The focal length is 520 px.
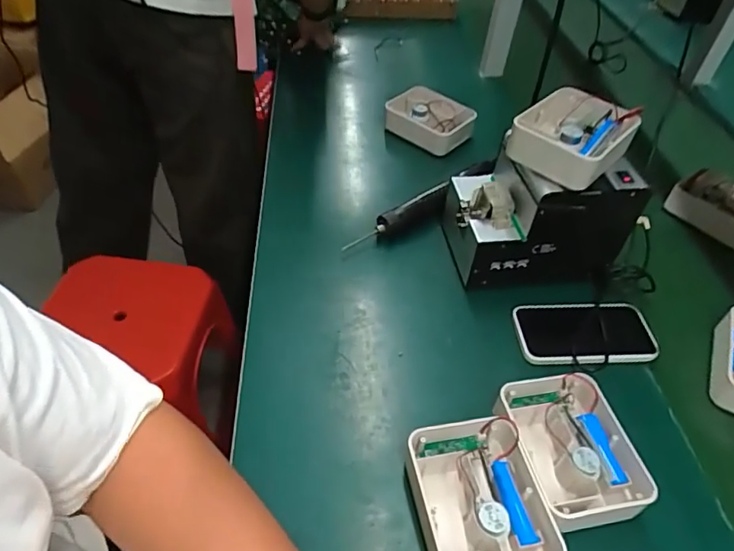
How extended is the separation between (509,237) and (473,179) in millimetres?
111

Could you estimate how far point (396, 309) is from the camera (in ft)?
1.99

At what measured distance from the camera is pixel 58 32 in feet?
2.92

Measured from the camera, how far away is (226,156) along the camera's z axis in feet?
3.41

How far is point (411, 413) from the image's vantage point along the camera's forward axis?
0.51 metres

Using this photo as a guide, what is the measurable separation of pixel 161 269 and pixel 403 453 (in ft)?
2.31

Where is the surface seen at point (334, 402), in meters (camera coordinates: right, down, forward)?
(-0.032, 0.128, 0.522)

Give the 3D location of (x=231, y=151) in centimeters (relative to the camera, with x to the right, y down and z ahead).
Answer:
(-26.6, -24.4, 102.4)

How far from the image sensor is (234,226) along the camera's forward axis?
1.19 metres

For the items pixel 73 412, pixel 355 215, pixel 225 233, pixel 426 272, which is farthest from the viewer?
pixel 225 233

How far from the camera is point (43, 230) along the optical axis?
177.1 centimetres

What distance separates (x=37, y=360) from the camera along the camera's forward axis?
30.2 centimetres

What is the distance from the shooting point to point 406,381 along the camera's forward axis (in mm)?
538

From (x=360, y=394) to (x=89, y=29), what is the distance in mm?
750

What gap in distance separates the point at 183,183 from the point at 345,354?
717mm

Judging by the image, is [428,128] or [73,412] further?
[428,128]

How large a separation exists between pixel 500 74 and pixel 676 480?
787mm

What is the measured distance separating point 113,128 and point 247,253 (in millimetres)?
384

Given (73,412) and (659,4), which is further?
(659,4)

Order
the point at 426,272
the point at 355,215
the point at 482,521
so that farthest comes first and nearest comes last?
the point at 355,215, the point at 426,272, the point at 482,521

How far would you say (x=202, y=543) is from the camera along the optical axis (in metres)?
0.35

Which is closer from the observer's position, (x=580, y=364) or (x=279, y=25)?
(x=580, y=364)

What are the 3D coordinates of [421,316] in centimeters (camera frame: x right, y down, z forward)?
(6.3, 4.8, 60.2)
